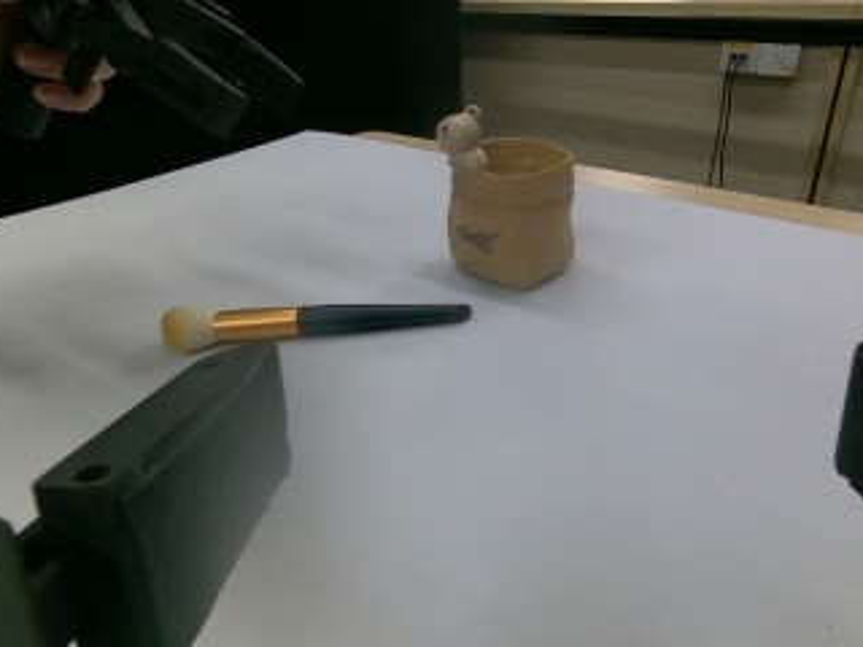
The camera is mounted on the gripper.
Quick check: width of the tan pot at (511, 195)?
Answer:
Something like 74 millimeters.
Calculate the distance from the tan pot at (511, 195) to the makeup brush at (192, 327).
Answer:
Around 191 millimeters, point to point.
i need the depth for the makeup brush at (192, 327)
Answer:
Approximately 318 millimeters.
